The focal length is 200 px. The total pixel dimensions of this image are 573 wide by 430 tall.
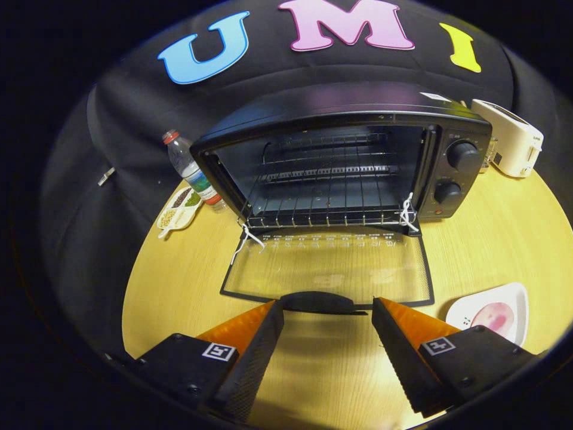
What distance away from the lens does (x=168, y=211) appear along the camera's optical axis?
477 mm

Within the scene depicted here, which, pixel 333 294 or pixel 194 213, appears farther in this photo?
pixel 194 213

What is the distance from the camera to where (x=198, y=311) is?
26.6 cm

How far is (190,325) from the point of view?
253 millimetres

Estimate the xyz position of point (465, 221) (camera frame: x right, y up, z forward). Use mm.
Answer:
(286, -8, 218)

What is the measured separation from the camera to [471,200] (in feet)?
0.772

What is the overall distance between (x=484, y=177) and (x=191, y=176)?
1.955 ft

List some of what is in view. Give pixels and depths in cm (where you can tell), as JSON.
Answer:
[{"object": "black toaster oven", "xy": [452, 128], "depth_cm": 11.8}, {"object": "dark handle", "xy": [317, 301], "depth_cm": 22.3}, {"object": "white plate", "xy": [491, 313]}, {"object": "wire rack", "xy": [327, 197]}, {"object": "plastic water bottle", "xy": [190, 170]}, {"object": "wooden table", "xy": [524, 239]}]

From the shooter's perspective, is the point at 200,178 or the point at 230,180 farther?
the point at 200,178

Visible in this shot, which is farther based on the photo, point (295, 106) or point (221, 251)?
point (221, 251)

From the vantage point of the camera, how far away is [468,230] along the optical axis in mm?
207

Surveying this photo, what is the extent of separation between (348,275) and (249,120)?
9.86 inches

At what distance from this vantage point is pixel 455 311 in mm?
144

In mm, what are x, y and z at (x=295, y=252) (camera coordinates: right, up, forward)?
(11, -61, 277)

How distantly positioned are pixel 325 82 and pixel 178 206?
554mm

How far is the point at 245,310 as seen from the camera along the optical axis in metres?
0.246

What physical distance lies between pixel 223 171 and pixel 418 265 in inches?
11.39

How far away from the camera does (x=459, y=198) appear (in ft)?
0.560
